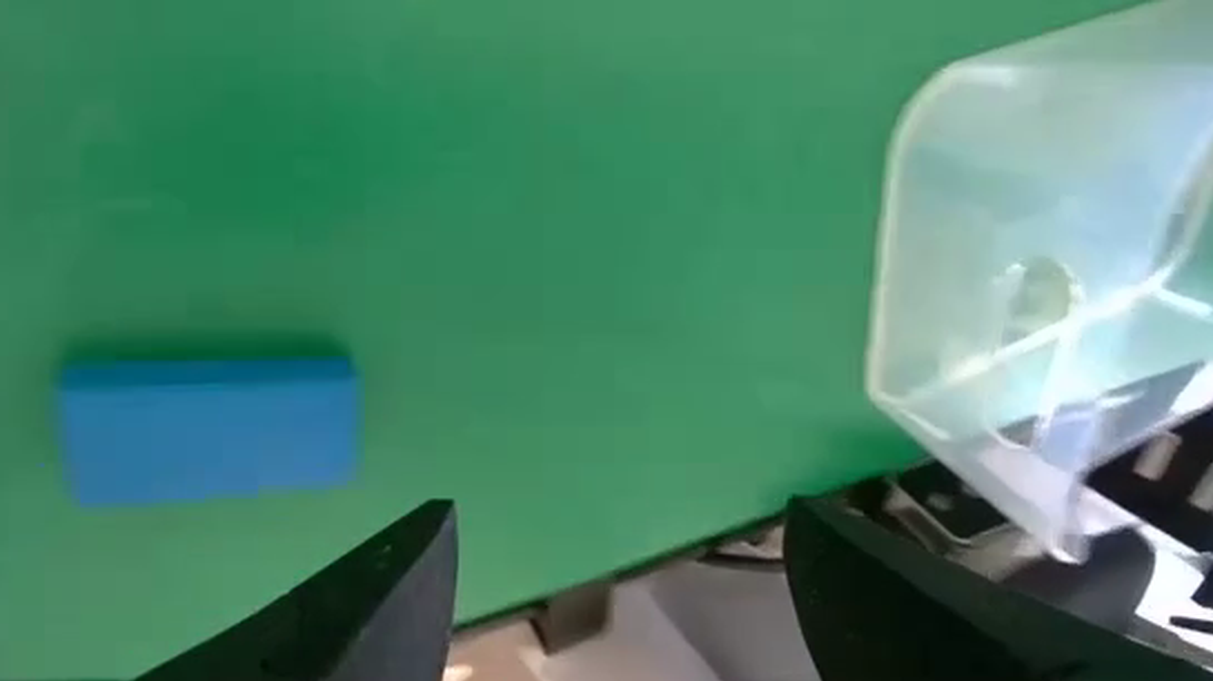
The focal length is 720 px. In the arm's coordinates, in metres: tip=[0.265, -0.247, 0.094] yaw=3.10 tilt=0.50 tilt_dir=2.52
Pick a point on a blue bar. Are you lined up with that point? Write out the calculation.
Blue bar: pixel (210, 423)
Going straight down, the gripper lands at: (431, 283)
Gap right in the image ~ -0.059 m
Gap up in the image ~ -0.021 m
Image right, in the arm's axes = (cos(yaw), sin(yaw)) = (cos(3.10), sin(3.10)) = (-0.999, 0.042)
Image up, in the arm's axes = (-sin(yaw), cos(yaw)) = (-0.042, -0.999)
Move = gap right * image right + gap up * image up = -0.059 * (-0.999, 0.042) + (-0.021) * (-0.042, -0.999) = (0.060, 0.019) m
Goal = tip + move = (0.265, -0.247) + (0.060, 0.019) = (0.325, -0.228) m
Length of the move = sqrt(0.060**2 + 0.019**2) = 0.063 m
Lined up (within 0.02 m)? 0.063 >= 0.02, so no
